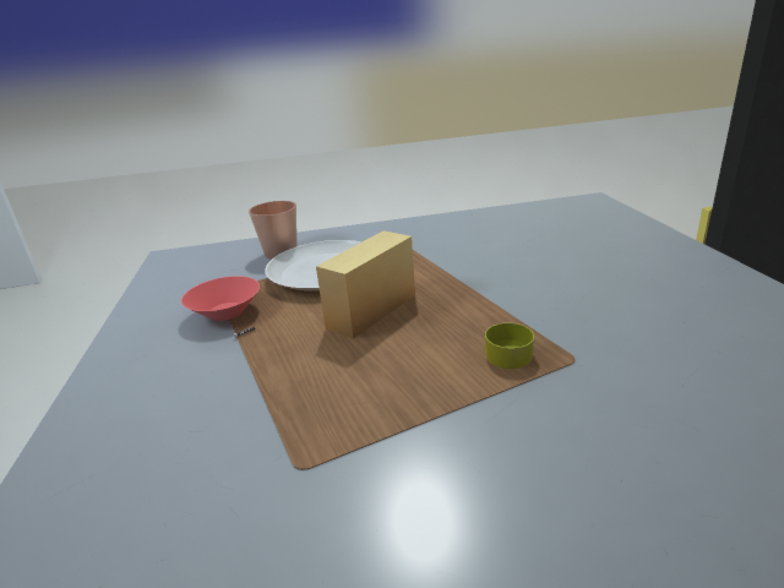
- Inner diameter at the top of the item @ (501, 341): 2 inches
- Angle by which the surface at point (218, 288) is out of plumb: 43°
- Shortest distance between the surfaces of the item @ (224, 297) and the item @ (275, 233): 5 inches
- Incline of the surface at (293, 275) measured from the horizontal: 0°
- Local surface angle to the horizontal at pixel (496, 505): 0°
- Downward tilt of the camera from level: 27°
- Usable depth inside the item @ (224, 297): 1 inch
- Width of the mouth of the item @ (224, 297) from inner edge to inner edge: 4 inches
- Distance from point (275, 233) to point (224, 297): 6 inches
